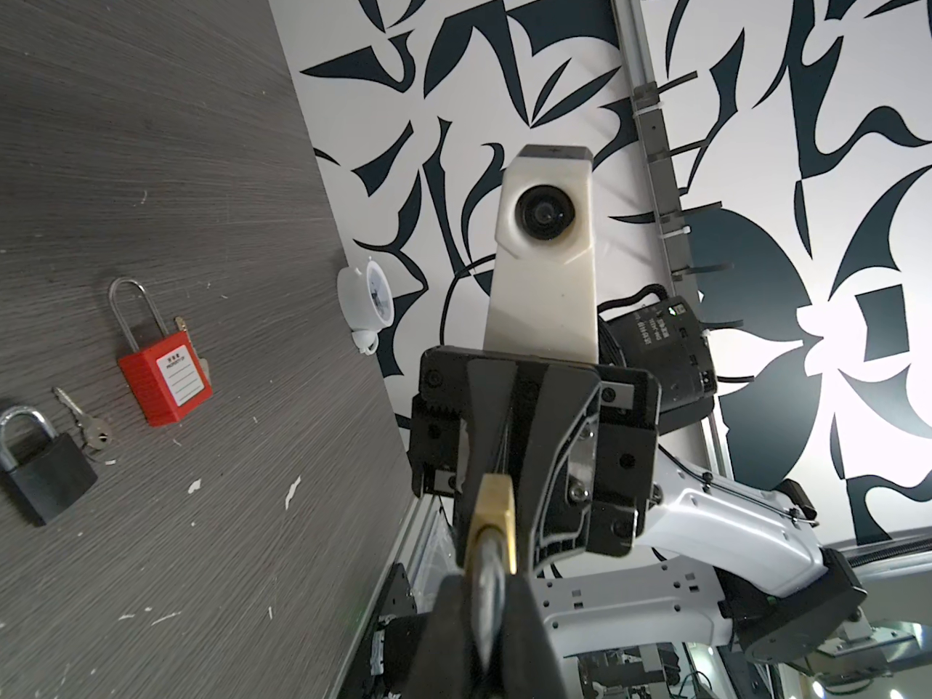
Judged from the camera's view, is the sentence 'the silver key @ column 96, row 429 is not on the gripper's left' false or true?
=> False.
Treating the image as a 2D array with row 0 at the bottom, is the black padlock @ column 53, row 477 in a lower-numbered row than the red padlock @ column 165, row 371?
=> Yes.
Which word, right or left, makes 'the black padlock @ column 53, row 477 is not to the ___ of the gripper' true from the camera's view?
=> Right.
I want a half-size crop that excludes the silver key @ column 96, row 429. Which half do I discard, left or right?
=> Left.
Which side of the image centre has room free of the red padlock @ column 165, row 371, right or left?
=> Right.
